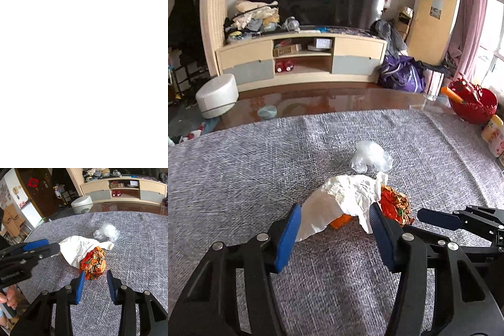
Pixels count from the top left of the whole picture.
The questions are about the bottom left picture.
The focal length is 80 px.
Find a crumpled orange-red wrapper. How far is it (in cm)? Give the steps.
Location: (94, 263)
Edges: (85, 256), (103, 273)
Apparent size = √((103 - 85)² + (273 - 256)²) = 25 px
True size ≈ 4.3 cm
Distance from the camera = focal length × true size / apparent size = 80 × 4.3 / 25 = 13.8 cm
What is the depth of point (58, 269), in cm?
18.7
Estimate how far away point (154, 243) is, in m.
0.152
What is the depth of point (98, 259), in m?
0.134
